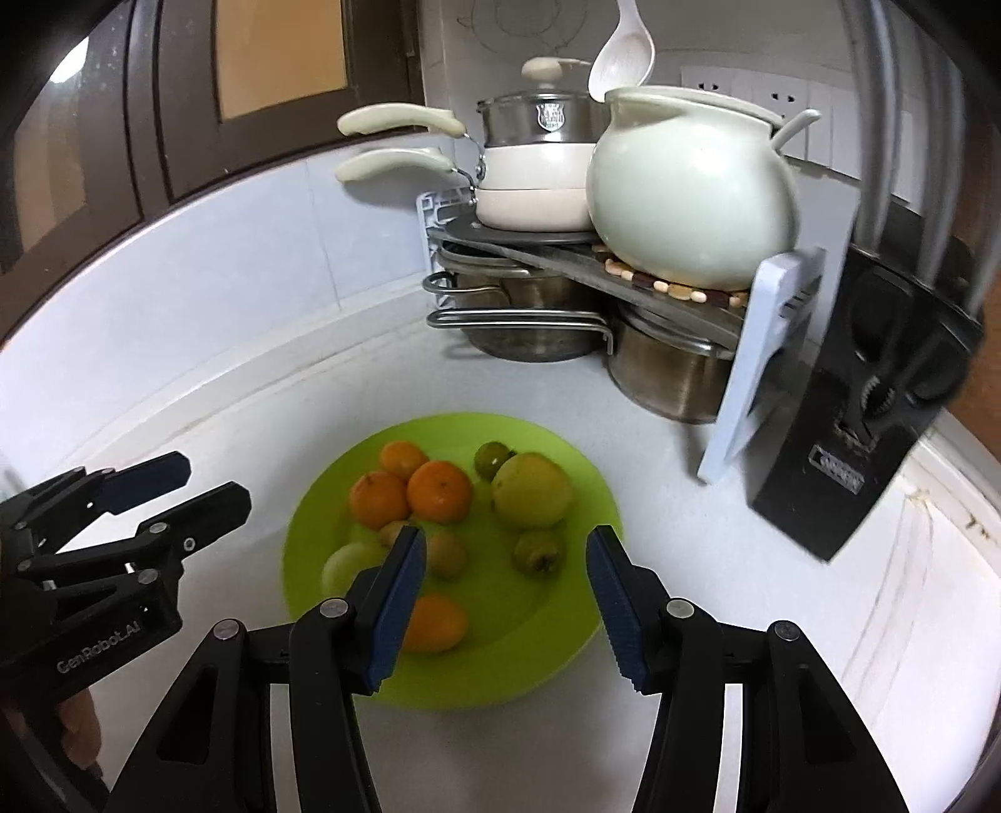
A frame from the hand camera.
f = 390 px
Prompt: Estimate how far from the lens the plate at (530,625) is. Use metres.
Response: 0.189 m

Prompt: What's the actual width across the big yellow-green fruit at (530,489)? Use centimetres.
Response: 4.7 cm

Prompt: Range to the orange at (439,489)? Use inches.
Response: 9.0 in

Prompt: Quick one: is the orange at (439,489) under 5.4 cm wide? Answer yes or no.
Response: yes

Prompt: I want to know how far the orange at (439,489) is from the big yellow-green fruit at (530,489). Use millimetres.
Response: 56 mm

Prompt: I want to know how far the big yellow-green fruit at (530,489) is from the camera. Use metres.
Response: 0.215 m

